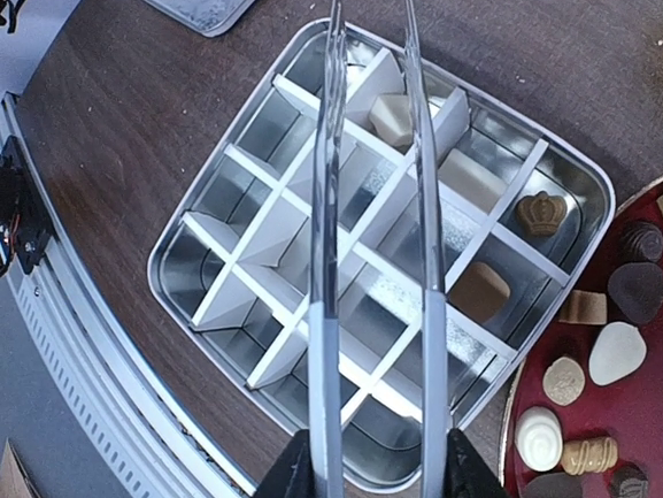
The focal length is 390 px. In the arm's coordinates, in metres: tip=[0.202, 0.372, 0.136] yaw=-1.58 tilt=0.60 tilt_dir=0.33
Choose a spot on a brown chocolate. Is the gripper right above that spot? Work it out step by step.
Brown chocolate: at (626, 488)
Where the gripper would land: (379, 446)
Offset right in the picture ≈ 0.119 m
Offset up in the picture ≈ -0.081 m
Picture right, in the arm's axes = (cos(yaw), sin(yaw)) = (cos(-1.58), sin(-1.58)) = (-0.009, -1.000)
Picture up, in the arm's axes = (-sin(yaw), cos(yaw)) = (1.000, -0.009)
Move = offset right × picture right + offset up × picture up = 0.119 × (-0.009, -1.000) + (-0.081) × (1.000, -0.009) = (-0.082, -0.118) m
Target = tip + move = (0.202, 0.372) + (-0.082, -0.118) = (0.120, 0.254) m
Length of the move = √((-0.082)² + (-0.118)²) = 0.144 m
Lined up (within 0.02 m)? 0.144 ≥ 0.02, so no
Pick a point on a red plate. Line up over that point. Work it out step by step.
Red plate: at (634, 410)
Where the gripper would land: (379, 446)
Offset right in the picture ≈ 0.123 m
Offset up in the picture ≈ -0.035 m (as if seen from straight overhead; perspective puts the point's pixel above the landing spot)
Picture right, in the arm's axes = (cos(yaw), sin(yaw)) = (cos(-1.58), sin(-1.58)) = (-0.009, -1.000)
Picture up, in the arm's axes = (-sin(yaw), cos(yaw)) = (1.000, -0.009)
Move = offset right × picture right + offset up × picture up = 0.123 × (-0.009, -1.000) + (-0.035) × (1.000, -0.009) = (-0.036, -0.123) m
Target = tip + move = (0.202, 0.372) + (-0.036, -0.123) = (0.166, 0.249) m
Length of the move = √((-0.036)² + (-0.123)²) = 0.128 m
Lined up before moving (within 0.02 m)? 0.128 ≥ 0.02, so no
